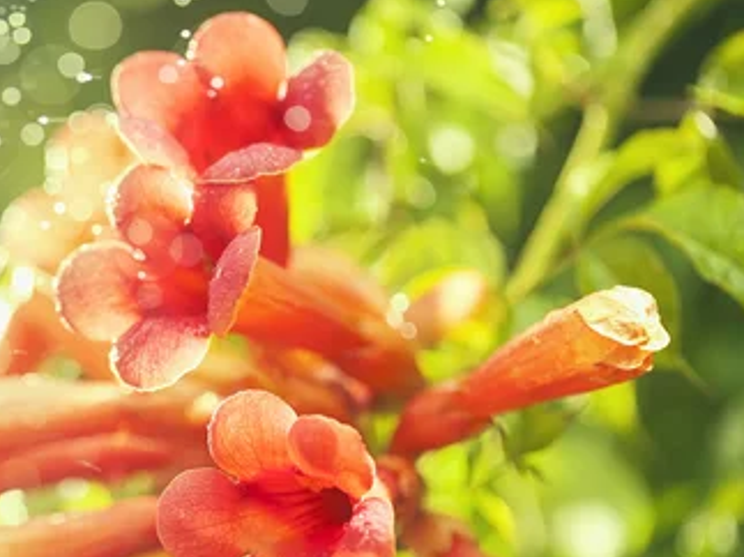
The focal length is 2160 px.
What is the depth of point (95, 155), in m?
0.427
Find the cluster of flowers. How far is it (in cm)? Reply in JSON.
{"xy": [139, 420], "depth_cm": 40.7}
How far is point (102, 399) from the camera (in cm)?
40.7
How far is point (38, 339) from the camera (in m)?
0.420
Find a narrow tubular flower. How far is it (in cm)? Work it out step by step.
Position in the image: (213, 291)
Edge pixels: (74, 254), (411, 351)
Apparent size = √((411 - 74)² + (351 - 254)²) = 351 px
Real size ≈ 5.8 cm
Depth = focal length × real size / apparent size = 2160 × 5.8 / 351 = 35.7 cm
